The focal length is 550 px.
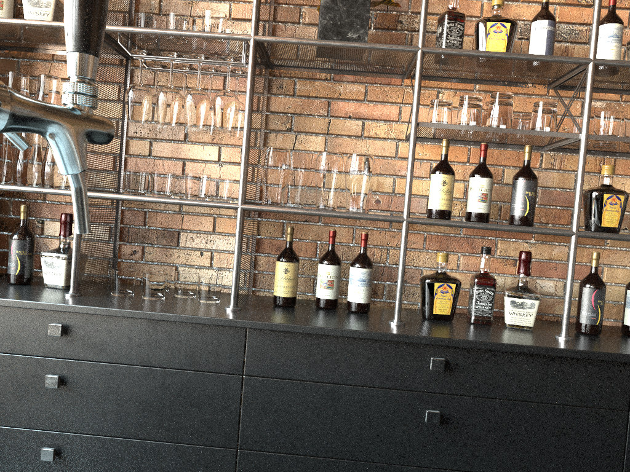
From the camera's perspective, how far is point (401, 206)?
7.22ft

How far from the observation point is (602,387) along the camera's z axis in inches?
67.5

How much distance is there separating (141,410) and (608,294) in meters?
1.81

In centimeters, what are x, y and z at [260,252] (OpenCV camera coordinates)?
(-22, 7, 224)

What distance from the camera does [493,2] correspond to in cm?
195

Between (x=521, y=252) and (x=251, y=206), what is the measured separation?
0.98m

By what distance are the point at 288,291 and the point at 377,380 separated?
0.47 m

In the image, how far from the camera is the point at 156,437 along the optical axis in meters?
1.78

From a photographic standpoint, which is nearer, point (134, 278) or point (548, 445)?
point (548, 445)

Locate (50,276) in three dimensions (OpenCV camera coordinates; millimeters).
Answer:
(-969, 148, 2002)

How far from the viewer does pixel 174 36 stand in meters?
1.92

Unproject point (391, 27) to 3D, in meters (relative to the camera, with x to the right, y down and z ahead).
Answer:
(0.30, -0.83, 2.17)

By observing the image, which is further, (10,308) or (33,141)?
(33,141)

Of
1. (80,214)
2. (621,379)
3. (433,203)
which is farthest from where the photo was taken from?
(433,203)

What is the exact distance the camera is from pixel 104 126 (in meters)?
0.38

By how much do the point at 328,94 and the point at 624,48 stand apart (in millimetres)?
1185

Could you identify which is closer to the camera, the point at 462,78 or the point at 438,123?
the point at 438,123

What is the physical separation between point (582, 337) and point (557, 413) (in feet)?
1.02

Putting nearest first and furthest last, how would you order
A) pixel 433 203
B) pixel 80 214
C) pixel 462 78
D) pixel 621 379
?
pixel 80 214 < pixel 621 379 < pixel 433 203 < pixel 462 78

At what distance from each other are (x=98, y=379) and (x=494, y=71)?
6.06ft

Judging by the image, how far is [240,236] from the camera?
6.11 ft

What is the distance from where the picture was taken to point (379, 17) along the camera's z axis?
2.17 m

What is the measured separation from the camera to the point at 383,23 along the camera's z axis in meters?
2.17
